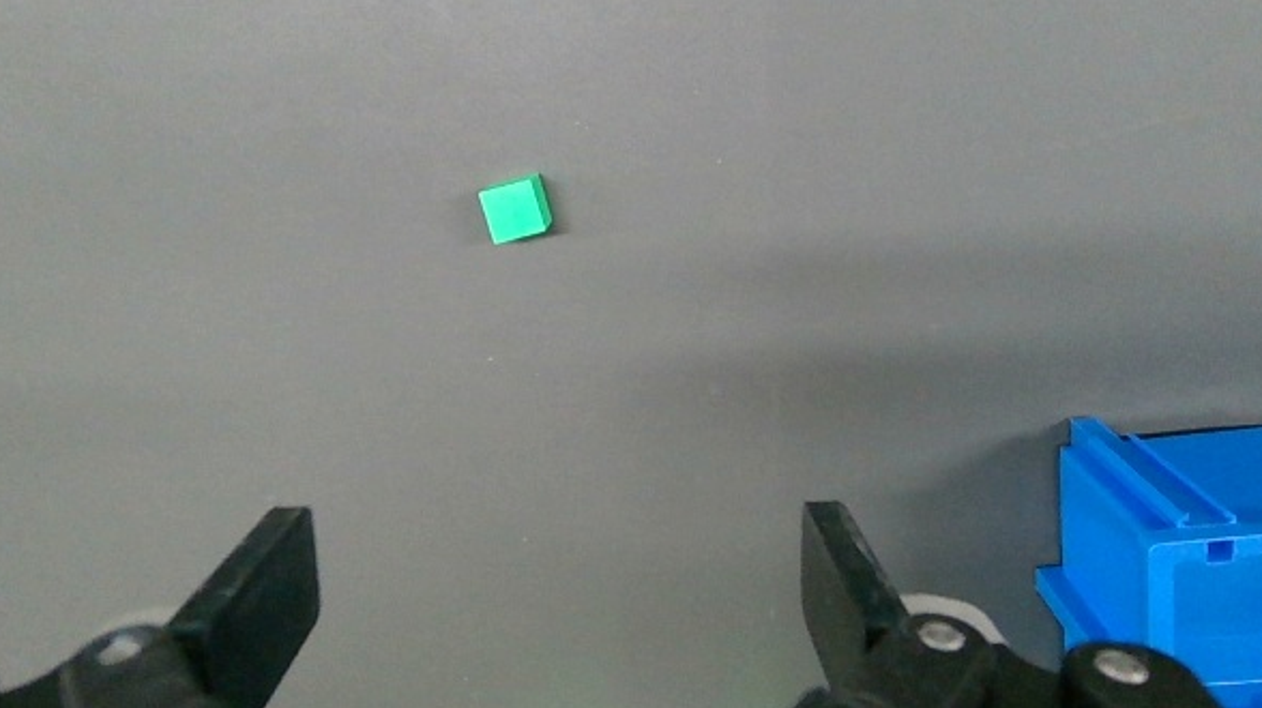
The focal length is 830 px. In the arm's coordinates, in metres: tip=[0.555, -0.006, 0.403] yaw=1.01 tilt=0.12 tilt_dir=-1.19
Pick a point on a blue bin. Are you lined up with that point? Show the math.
Blue bin: at (1177, 524)
Spot straight below the gripper: (642, 224)
Error right in the picture ≈ 0.298 m
Error up in the picture ≈ -0.148 m
Picture right, in the arm's axes = (cos(yaw), sin(yaw)) = (cos(1.01), sin(1.01)) = (0.532, 0.847)
Picture up, in the arm's axes = (-sin(yaw), cos(yaw)) = (-0.847, 0.532)
Move = error right · picture right + error up · picture up = 0.298 · (0.532, 0.847) + (-0.148) · (-0.847, 0.532) = (0.284, 0.174) m
Target = tip + move = (0.555, -0.006) + (0.284, 0.174) = (0.839, 0.168) m
Distance to move = √(0.284² + 0.174²) = 0.333 m
Lined up (within 0.02 m)? 0.333 ≥ 0.02, so no
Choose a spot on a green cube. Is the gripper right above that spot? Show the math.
Green cube: at (514, 204)
Spot straight below the gripper: (642, 224)
Error right in the picture ≈ -0.080 m
Error up in the picture ≈ 0.019 m
Picture right, in the arm's axes = (cos(yaw), sin(yaw)) = (cos(1.01), sin(1.01)) = (0.532, 0.847)
Picture up, in the arm's axes = (-sin(yaw), cos(yaw)) = (-0.847, 0.532)
Move = error right · picture right + error up · picture up = -0.080 · (0.532, 0.847) + 0.019 · (-0.847, 0.532) = (-0.059, -0.058) m
Target = tip + move = (0.555, -0.006) + (-0.059, -0.058) = (0.496, -0.064) m
Distance to move = √((-0.059)² + (-0.058)²) = 0.083 m
Lined up (within 0.02 m)? 0.083 ≥ 0.02, so no
